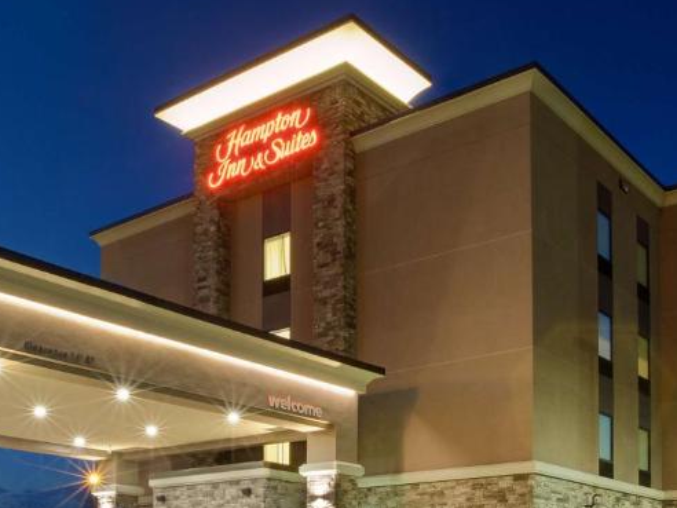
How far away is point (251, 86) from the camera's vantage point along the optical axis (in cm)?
4219

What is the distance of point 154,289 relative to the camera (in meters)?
47.6

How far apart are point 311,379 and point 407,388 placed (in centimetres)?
514

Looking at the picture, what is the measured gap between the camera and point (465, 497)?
35.0m

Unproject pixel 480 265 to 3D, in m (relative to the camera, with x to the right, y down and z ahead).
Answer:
(4.60, 0.35, 36.29)

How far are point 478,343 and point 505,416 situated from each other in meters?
2.57

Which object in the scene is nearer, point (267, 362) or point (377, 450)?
point (267, 362)

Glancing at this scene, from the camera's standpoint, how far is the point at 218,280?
142 feet

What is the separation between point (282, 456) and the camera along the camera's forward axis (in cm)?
3945

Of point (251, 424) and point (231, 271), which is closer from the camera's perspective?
point (251, 424)

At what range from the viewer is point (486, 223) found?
119 feet

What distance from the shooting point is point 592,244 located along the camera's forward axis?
39.5 meters

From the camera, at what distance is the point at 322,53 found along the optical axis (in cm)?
4001

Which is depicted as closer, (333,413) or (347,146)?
(333,413)

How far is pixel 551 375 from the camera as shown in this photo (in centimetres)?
3553

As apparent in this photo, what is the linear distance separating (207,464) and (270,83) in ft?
47.4

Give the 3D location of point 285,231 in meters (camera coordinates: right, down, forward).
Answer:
(-2.04, -0.85, 42.38)

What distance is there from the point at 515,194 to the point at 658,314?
1271cm

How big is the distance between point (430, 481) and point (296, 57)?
15776 mm

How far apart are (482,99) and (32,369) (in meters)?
18.2

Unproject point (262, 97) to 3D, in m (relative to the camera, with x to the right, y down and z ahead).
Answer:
(-2.97, -6.08, 42.75)
